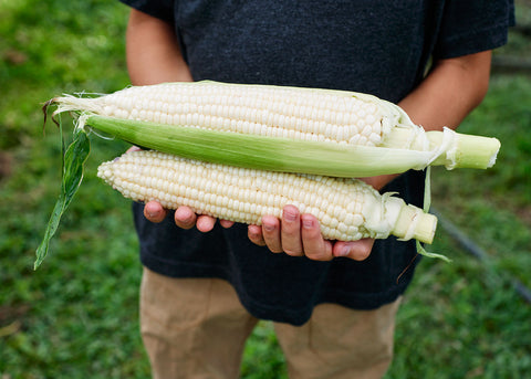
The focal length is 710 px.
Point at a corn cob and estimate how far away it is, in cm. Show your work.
Position in the image: (278, 128)
Endpoints: (55, 102), (497, 151)
Apparent span = sqrt((497 - 55)^2 + (151 - 102)^2) = 445 px
True span ≈ 30.5 cm
Depth = focal length * true span / apparent span = 710 * 30.5 / 445 = 48.7 cm
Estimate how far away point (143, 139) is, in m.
0.502
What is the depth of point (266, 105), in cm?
48.8
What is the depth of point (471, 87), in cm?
56.0
